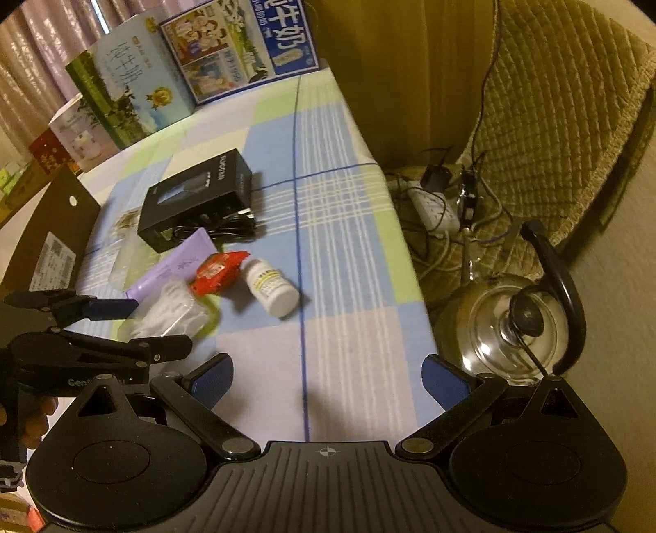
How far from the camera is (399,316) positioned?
8.52 inches

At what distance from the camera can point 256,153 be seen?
14.77 inches

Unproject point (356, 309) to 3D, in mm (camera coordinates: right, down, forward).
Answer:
(22, 19, 227)

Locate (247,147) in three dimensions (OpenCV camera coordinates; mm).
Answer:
(-110, -190, 389)

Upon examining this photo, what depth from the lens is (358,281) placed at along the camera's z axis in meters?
0.241

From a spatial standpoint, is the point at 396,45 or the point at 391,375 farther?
the point at 396,45

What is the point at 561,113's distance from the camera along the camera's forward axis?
363mm

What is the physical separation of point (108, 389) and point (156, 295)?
214 mm

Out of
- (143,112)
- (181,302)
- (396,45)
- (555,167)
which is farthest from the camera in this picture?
(396,45)

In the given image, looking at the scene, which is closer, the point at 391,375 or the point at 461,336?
the point at 391,375

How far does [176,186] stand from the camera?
302mm

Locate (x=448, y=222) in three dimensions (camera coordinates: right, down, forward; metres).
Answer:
(0.253, -0.127, 0.598)

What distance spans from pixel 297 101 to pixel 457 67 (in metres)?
0.488

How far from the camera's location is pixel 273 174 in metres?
0.341

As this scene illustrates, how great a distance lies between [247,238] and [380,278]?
13.8 cm

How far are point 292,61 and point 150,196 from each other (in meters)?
0.399

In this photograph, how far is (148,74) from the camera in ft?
1.374

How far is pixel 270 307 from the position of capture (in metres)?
0.219

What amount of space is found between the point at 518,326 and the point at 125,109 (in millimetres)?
777

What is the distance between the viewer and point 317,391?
0.200 meters

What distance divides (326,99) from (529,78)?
42.2 cm

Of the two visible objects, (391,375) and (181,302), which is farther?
(181,302)

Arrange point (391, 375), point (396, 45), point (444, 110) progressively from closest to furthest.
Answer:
point (391, 375), point (396, 45), point (444, 110)
